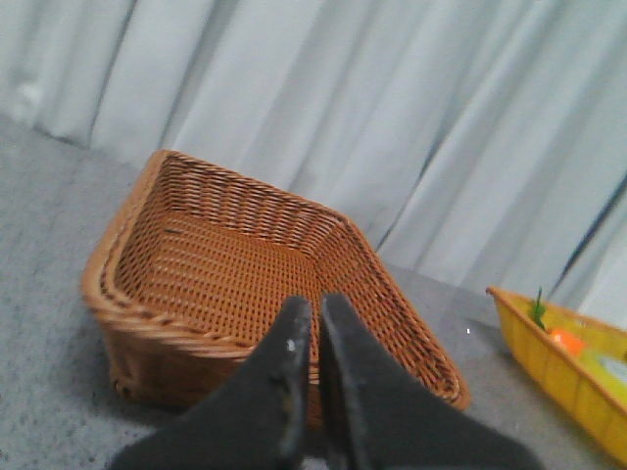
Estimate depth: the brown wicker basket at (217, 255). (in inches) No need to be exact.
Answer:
18 in
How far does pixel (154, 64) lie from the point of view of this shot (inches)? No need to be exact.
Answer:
23 in
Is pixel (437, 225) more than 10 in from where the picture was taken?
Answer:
yep
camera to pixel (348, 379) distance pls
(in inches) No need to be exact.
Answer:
3 in
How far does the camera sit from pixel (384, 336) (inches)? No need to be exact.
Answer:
15 in
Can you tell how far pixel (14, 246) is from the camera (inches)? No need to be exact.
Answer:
14 in
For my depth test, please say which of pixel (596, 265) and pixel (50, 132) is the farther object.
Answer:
pixel (596, 265)
